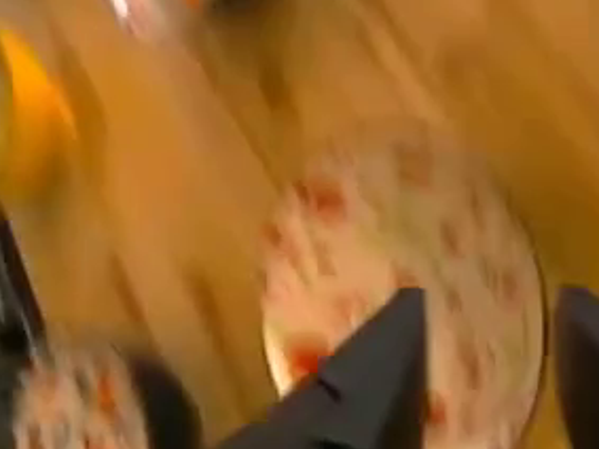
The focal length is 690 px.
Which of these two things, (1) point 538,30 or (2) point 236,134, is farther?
(2) point 236,134

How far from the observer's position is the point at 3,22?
535 millimetres

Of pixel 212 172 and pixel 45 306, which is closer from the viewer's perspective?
pixel 212 172

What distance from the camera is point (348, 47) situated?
0.312 metres

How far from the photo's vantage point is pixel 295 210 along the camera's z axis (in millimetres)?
263

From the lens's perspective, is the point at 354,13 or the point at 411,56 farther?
the point at 354,13

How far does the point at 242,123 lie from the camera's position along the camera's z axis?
36.0 centimetres

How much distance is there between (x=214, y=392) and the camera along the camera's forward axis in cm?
37.0

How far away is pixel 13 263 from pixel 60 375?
0.159 m

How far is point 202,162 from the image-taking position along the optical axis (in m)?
0.381

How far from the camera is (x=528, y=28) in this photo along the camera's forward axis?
0.821 ft

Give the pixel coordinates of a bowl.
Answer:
(466, 291)

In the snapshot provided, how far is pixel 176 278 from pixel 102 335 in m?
0.078

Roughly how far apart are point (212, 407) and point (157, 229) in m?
0.104

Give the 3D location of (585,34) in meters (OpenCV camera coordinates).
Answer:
(0.104, -0.069, 0.234)

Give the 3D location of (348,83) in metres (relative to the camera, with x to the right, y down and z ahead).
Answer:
(0.023, -0.064, 0.312)

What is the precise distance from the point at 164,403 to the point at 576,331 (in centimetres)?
29.2

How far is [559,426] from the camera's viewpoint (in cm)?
24.3
